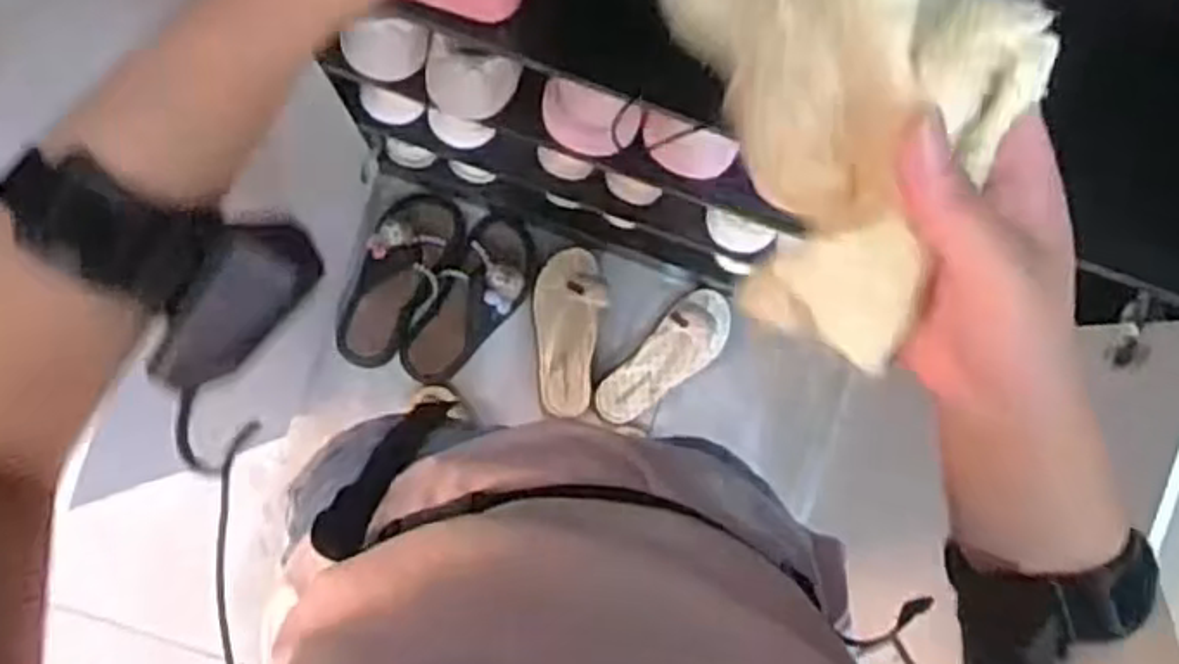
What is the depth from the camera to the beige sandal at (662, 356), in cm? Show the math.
Edges: (725, 297), (608, 423)
True span across the line of sight ~ 25.8 cm
Span in the image = sqrt((725 - 608)**2 + (423 - 297)**2) = 172 px
Focal length ~ 1030 px
Depth = focal length * true span / span in the image = 1030 * 25.8 / 172 = 154.5 cm
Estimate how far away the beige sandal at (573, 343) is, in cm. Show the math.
Edges: (569, 247), (569, 417)
True span across the line of sight ~ 25.2 cm
Span in the image = 417 - 247 = 170 px
Depth = focal length * true span / span in the image = 1030 * 25.2 / 170 = 152.7 cm
